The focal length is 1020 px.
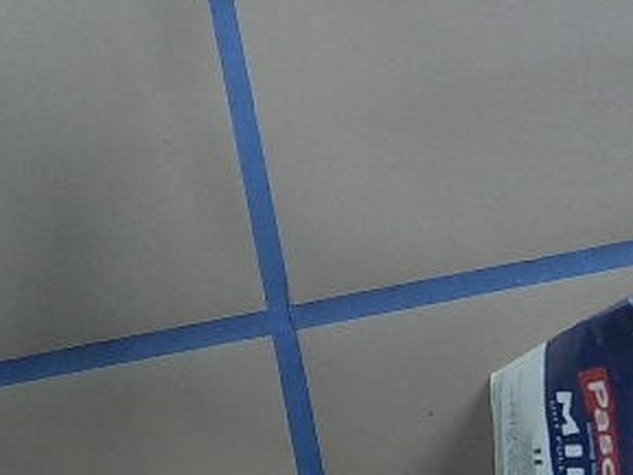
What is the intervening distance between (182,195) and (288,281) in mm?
53

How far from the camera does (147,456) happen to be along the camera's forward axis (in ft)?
1.25

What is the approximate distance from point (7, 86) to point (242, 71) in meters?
0.09

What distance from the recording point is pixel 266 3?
41.7 cm

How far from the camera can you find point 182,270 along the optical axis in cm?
39.6

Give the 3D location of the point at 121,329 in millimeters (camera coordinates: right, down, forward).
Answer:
(-75, 35, 392)

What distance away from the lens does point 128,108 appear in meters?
0.41

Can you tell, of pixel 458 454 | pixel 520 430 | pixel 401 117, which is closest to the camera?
pixel 520 430

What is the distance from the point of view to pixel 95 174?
40.5 cm

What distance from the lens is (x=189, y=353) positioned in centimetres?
38.9

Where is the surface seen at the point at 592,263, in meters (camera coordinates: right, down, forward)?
(0.106, 0.010, 0.393)

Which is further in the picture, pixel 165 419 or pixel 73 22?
pixel 73 22

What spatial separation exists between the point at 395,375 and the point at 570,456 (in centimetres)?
13.1

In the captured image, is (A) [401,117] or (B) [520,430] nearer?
(B) [520,430]

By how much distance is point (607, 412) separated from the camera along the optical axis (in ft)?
0.76

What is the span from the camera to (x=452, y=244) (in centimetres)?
39.6

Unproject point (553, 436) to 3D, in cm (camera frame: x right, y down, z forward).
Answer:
(6.4, 5.4, 27.2)

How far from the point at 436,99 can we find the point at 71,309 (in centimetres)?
16.4

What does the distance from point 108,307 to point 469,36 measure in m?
0.18

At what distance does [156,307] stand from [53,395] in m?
0.05

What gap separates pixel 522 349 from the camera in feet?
1.27

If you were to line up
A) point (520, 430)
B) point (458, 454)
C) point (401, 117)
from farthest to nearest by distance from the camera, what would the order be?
1. point (401, 117)
2. point (458, 454)
3. point (520, 430)

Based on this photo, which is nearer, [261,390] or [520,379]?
[520,379]
